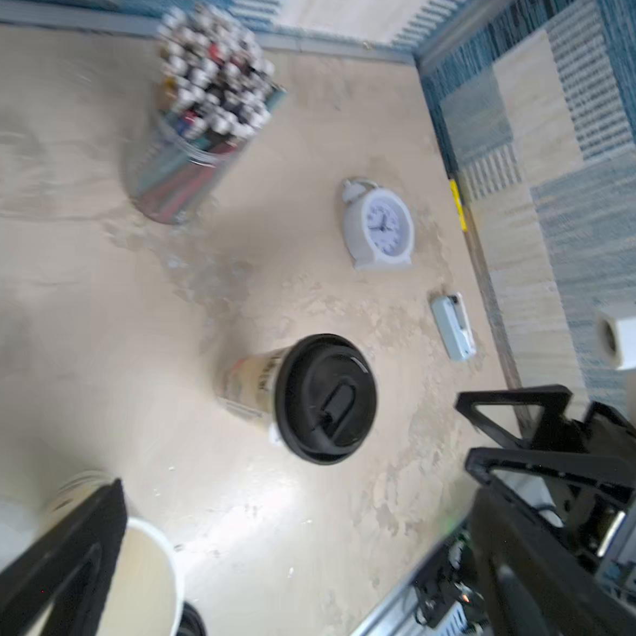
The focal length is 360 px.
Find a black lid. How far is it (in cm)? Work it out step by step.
Location: (324, 383)
Edges: (276, 399), (376, 399)
Size in the image = 376 - 276 = 100 px
True size ~ 7.4 cm
Distance = focal length * true size / size in the image = 360 * 7.4 / 100 = 26.6 cm
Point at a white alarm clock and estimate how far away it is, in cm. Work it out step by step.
Location: (378, 221)
Edges: (377, 184), (379, 268)
Size in the image = sqrt((379 - 377)**2 + (268 - 184)**2) = 84 px
True size ~ 11.2 cm
Distance = focal length * true size / size in the image = 360 * 11.2 / 84 = 48.0 cm
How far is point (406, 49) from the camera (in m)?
0.67
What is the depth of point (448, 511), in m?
0.54
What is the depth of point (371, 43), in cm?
61.5
